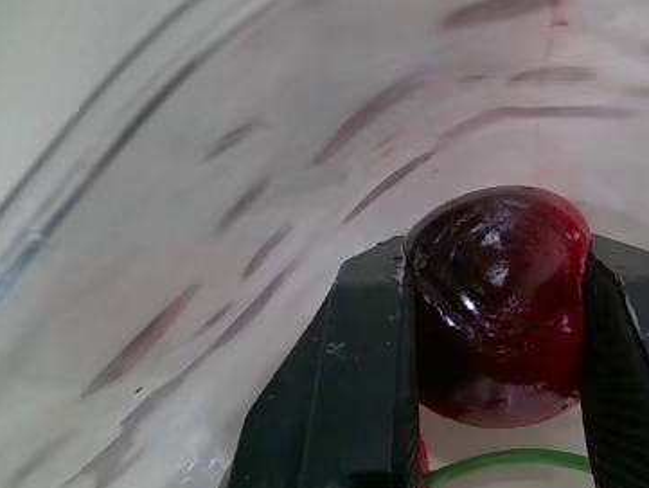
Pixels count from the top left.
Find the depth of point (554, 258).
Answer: About 8.1 centimetres from the camera.
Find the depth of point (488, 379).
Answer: About 8.2 centimetres from the camera.
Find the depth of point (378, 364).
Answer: About 6.8 centimetres from the camera.
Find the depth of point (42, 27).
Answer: About 12.0 centimetres from the camera.
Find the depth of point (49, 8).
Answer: About 12.0 centimetres from the camera.
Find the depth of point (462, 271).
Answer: About 8.3 centimetres from the camera.
